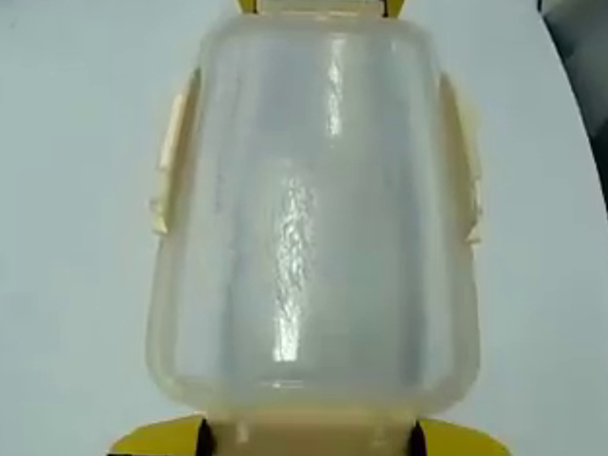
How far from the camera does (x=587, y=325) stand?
0.209 meters

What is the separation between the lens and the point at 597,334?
20.6 cm

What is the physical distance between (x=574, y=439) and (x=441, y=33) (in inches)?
12.49

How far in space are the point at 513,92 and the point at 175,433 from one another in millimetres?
311

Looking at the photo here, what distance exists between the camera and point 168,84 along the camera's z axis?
0.298m

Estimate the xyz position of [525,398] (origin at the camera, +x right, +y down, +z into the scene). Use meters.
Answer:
(0.127, 0.099, 0.198)

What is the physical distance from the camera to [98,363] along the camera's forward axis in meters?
0.221

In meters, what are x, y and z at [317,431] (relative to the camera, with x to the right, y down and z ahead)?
(0.004, 0.059, 0.109)

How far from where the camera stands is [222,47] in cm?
18.6

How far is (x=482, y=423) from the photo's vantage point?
0.196 metres

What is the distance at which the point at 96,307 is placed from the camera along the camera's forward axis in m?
0.235

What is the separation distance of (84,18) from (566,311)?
501mm

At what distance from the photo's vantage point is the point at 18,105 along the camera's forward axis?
0.312 m

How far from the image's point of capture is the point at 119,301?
235 millimetres

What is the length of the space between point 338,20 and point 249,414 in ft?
0.576

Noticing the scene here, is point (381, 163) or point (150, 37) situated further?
point (150, 37)

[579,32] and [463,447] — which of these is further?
[579,32]

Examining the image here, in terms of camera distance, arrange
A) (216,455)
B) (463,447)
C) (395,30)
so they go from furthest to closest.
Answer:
(395,30) → (216,455) → (463,447)

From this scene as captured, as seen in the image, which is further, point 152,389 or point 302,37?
point 152,389

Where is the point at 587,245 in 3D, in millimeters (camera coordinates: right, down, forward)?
(190, 11, 229)

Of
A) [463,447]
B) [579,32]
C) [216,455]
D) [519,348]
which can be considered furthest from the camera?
[579,32]

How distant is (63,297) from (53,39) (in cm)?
28.8

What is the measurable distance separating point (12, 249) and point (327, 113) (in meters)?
0.251
